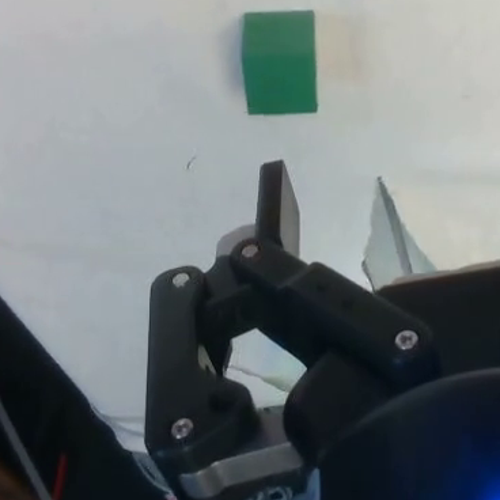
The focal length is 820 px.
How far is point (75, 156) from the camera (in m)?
0.660
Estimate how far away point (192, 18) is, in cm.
57.3
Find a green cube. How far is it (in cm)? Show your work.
Location: (281, 60)
Edge pixels: (277, 11), (281, 114)
Size in pixels = √((281 - 277)² + (114 - 11)²) = 103 px
True size ≈ 6.9 cm
Depth = focal length · true size / size in pixels = 820 · 6.9 / 103 = 54.9 cm
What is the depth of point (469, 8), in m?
0.572
